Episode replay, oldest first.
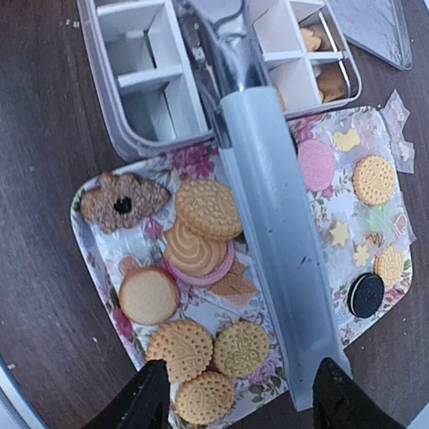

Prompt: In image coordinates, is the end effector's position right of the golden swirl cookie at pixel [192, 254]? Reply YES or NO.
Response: YES

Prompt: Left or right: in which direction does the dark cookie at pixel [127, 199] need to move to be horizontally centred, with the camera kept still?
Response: right

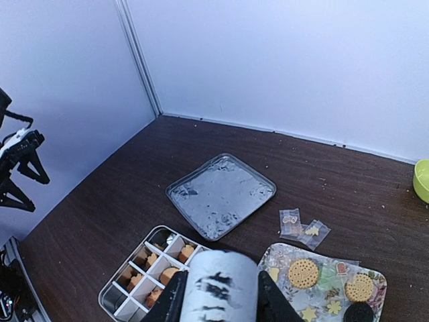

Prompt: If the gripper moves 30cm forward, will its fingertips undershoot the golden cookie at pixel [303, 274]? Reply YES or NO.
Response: NO

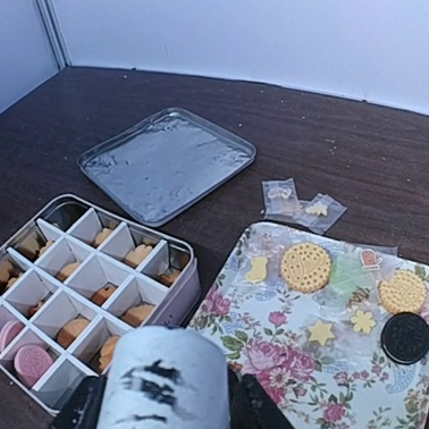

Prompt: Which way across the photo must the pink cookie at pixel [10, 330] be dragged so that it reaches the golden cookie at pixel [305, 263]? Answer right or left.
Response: right

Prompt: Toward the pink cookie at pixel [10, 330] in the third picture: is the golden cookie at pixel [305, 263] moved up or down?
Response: down

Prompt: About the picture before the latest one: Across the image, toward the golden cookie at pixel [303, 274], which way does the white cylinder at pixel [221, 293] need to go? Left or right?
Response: right

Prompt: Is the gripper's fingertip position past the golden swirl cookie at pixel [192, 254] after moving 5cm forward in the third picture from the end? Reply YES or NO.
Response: NO

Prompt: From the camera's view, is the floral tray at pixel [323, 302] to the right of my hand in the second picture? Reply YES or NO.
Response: YES

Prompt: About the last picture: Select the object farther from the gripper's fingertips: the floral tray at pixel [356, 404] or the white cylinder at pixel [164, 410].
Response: the floral tray

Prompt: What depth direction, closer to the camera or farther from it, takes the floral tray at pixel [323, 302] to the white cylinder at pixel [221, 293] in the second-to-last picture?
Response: closer

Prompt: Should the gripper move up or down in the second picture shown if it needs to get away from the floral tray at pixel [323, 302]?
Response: up

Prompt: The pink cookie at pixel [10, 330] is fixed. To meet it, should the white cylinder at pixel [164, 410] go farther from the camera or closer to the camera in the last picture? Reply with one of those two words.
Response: farther

